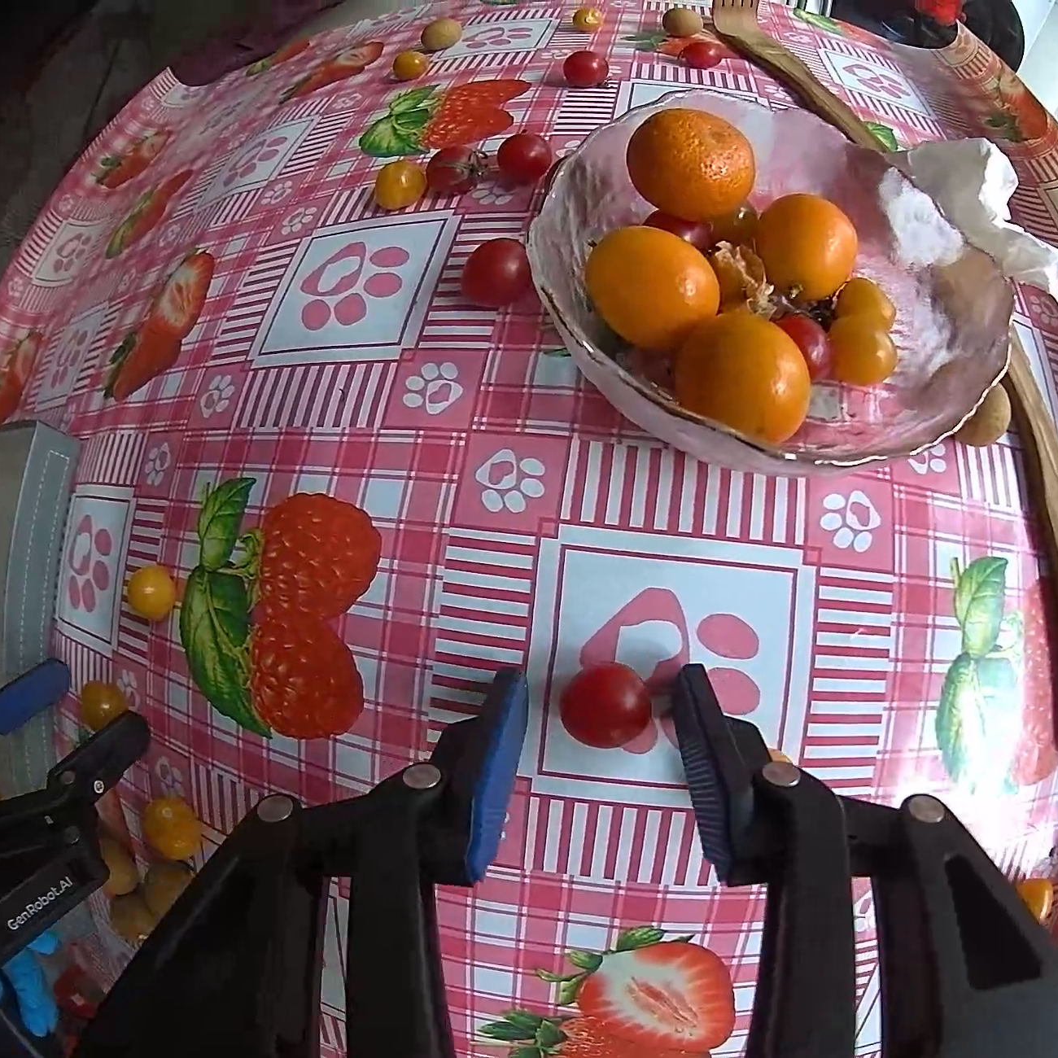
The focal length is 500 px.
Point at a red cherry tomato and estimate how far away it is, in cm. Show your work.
Pixel: (603, 703)
Edge pixels: (570, 732), (641, 679)
Apparent size = √((641 − 570)² + (732 − 679)²) = 89 px
Real size ≈ 2.1 cm
Depth = focal length × real size / apparent size = 500 × 2.1 / 89 = 11.8 cm
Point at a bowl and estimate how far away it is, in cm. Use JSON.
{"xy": [951, 295], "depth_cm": 10.8}
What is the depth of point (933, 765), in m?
0.118
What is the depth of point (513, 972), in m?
0.112
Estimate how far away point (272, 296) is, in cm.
15.1
